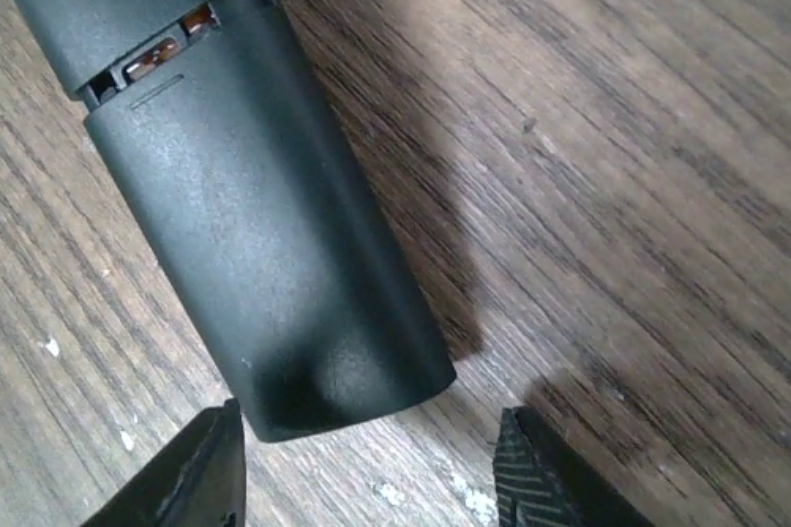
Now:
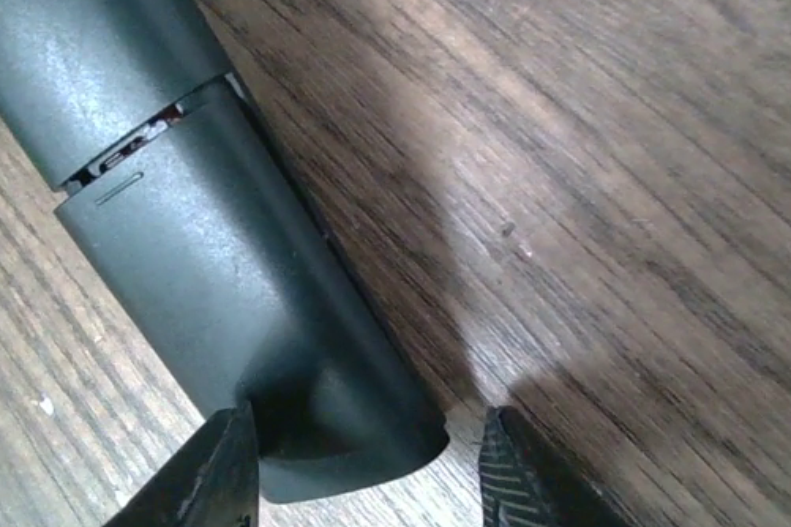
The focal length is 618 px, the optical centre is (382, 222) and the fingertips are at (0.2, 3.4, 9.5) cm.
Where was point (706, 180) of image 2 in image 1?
[737, 58]
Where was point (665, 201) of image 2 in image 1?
[694, 83]
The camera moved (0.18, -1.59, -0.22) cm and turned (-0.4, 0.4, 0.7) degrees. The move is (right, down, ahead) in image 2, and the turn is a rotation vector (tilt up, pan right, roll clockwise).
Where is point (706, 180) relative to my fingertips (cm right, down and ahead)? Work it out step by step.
Same point in image 1: (737, 58)
Lens distortion: small
With the camera's turn undone = (737, 58) rotated by (0.4, -0.4, -0.7) degrees = (730, 50)
Parallax in y = 50 - 180 = -130 px
Pixels from centre = 50 - 222 = -172 px
Depth = (focal length * move down - pixels from centre * move ahead) / parallax = (618 * (-1.59) - (-172) * (-0.22)) / (-130) = (-982.62 - 37.84) / (-130) = -1020.46 / (-130) = 7.8 cm
Right of the camera = (x - centre x) * depth / focal length = (706 - 382) * 7.8 / 618 = 4.1 cm
Down from the camera = (y - centre y) * depth / focal length = (180 - 222) * 7.8 / 618 = -0.5 cm
From the fingertips = (right, down, depth) - fingertips = (4.1, -0.5, 7.8) - (0.2, 3.4, 9.5) = (3.9, -3.9, -1.7) cm
If I closed now, would that point be between the fingertips? no
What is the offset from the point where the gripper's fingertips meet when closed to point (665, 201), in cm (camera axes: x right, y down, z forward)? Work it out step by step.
Same point in image 1: (694, 83)
Lens distortion: small
With the camera's turn undone = (694, 83) rotated by (0.4, -0.4, -0.7) degrees = (687, 75)
Parallax in y = 75 - 201 = -126 px
Pixels from centre = 75 - 222 = -147 px
Depth = (focal length * move down - pixels from centre * move ahead) / parallax = (618 * (-1.59) - (-147) * (-0.22)) / (-126) = (-982.62 - 32.34) / (-126) = -1014.96 / (-126) = 8.1 cm
Right of the camera = (x - centre x) * depth / focal length = (665 - 382) * 8.1 / 618 = 3.7 cm
Down from the camera = (y - centre y) * depth / focal length = (201 - 222) * 8.1 / 618 = -0.3 cm
From the fingertips = (right, down, depth) - fingertips = (3.7, -0.3, 8.1) - (0.2, 3.4, 9.5) = (3.5, -3.7, -1.4) cm
If I closed now, would that point be between the fingertips? no
